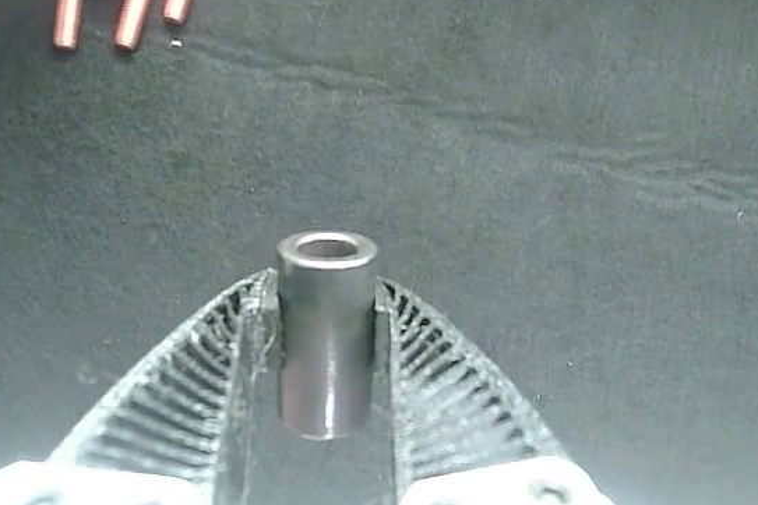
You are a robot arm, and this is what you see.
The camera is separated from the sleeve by 0.120 m.
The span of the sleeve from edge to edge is 0.018 m.
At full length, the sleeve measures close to 0.041 m.
